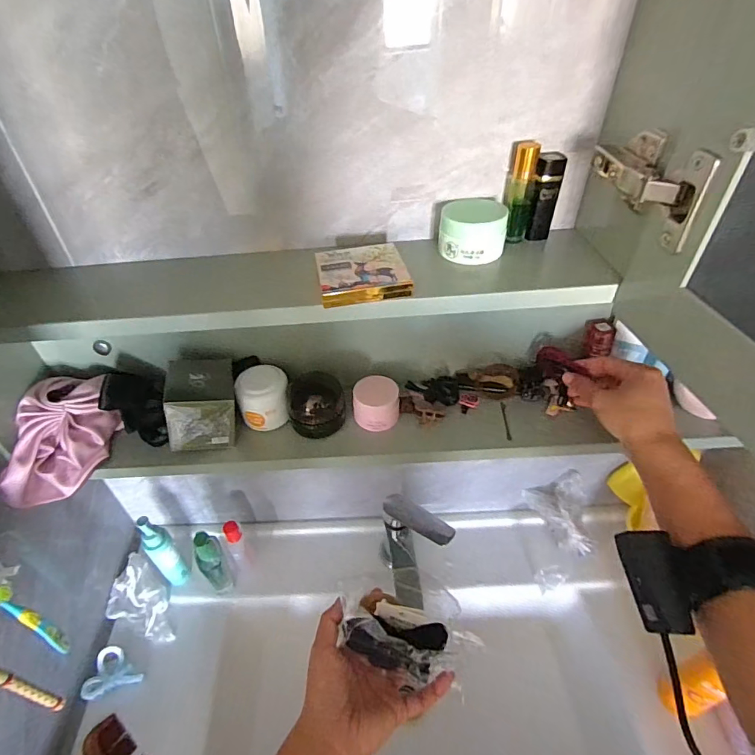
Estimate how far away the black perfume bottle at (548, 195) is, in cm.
40.5
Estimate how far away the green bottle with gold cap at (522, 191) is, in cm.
40.1
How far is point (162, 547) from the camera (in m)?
0.674
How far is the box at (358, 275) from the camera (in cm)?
38.6
